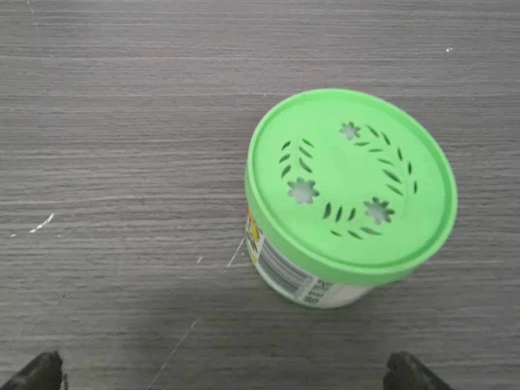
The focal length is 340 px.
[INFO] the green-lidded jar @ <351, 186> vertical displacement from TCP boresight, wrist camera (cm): 3.3 up
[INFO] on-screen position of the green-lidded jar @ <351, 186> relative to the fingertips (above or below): above
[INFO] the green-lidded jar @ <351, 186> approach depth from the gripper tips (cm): 4.0
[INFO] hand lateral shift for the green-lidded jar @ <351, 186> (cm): 4.1 to the right
